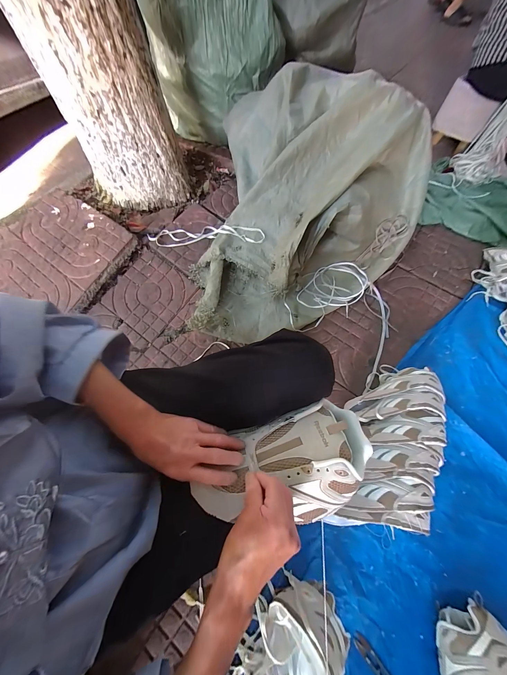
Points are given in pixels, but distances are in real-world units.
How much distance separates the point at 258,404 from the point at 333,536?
492mm

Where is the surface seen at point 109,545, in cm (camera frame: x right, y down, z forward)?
(-15.9, 23.1, 26.3)

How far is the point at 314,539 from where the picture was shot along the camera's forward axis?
22.54 inches

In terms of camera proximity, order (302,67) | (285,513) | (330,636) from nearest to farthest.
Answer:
1. (285,513)
2. (330,636)
3. (302,67)

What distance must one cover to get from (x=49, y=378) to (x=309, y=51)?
1.593 meters

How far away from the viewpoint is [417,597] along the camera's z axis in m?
0.527

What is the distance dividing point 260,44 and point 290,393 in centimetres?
126.8

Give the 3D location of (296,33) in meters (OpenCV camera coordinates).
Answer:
(0.173, -1.231, 0.960)

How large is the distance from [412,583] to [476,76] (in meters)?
1.974

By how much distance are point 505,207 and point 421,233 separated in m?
0.438

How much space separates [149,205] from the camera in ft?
2.975

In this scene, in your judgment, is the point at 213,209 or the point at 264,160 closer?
the point at 264,160

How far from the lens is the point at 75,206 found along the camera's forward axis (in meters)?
0.881

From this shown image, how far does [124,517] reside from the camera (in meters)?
0.278

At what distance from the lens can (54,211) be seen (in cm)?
88.8

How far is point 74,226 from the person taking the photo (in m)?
0.860

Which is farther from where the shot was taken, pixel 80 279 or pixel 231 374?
pixel 80 279

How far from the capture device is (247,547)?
8.57 inches

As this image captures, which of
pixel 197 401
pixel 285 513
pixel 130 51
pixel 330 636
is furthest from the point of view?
pixel 130 51

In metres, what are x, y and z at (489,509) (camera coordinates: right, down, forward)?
(0.588, 0.431, 0.593)

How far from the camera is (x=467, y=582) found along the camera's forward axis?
545mm

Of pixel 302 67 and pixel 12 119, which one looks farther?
pixel 12 119

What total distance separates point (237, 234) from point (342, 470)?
2.375ft
